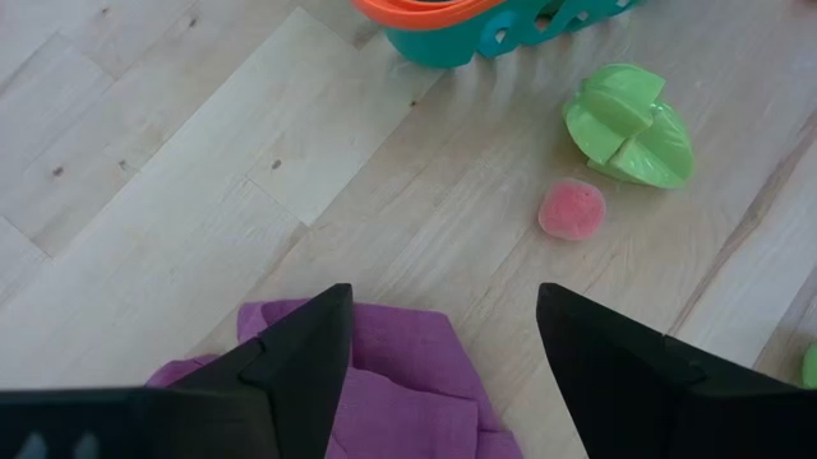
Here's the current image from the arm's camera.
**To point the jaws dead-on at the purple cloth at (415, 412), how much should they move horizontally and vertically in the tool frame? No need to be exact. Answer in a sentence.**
To point right at the purple cloth, I need to shift 1cm to the left and 8cm down.

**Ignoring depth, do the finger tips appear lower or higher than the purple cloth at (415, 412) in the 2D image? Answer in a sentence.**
The finger tips are higher in the 2D image.

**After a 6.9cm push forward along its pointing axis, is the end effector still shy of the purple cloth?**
no

